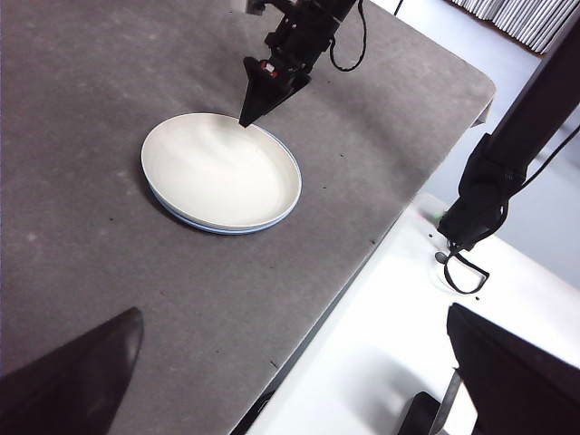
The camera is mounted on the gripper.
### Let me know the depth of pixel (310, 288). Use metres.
0.494

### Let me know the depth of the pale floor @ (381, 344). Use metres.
0.471

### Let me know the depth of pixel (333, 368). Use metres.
0.441

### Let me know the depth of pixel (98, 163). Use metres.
0.518

